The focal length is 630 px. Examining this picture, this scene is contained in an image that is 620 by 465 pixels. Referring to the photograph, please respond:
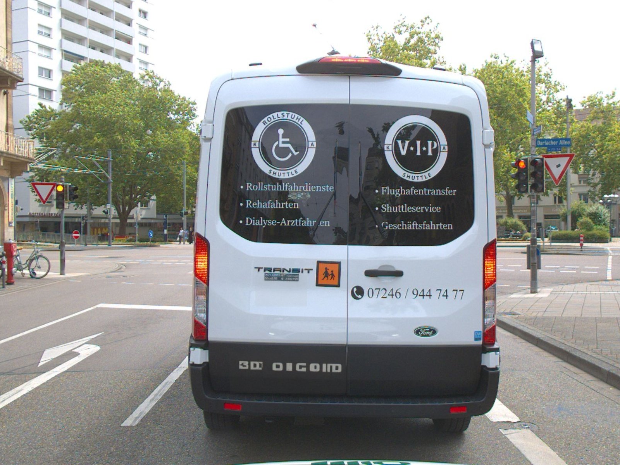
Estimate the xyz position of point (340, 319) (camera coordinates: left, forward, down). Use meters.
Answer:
(-0.19, 3.74, 0.49)

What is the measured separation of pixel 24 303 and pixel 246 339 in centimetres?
1234

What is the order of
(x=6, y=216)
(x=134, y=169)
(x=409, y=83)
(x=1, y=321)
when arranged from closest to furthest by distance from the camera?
(x=409, y=83), (x=1, y=321), (x=6, y=216), (x=134, y=169)

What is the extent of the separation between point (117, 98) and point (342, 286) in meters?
75.3

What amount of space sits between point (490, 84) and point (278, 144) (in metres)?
1.43

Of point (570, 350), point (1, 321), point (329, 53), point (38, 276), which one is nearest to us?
point (329, 53)

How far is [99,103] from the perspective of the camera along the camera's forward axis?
237 ft

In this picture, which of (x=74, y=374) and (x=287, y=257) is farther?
(x=74, y=374)

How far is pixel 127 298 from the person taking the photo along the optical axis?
48.3 feet

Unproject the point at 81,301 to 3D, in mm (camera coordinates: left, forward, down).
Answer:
(5149, 14285, 1489)

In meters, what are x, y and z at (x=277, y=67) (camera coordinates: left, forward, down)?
(0.20, 3.93, -0.98)

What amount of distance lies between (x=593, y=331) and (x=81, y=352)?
6887 mm

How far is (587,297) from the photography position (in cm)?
1319

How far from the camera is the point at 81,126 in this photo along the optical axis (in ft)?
260

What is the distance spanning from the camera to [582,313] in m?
10.2

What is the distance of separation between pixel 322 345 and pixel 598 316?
7.63m

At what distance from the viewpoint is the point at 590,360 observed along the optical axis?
693 cm

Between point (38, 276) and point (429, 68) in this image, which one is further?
point (38, 276)

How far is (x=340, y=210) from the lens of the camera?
12.5ft

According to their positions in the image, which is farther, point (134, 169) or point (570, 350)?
point (134, 169)

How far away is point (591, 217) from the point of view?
5762 centimetres

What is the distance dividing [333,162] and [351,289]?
744 millimetres

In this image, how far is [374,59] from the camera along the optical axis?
3.80 m
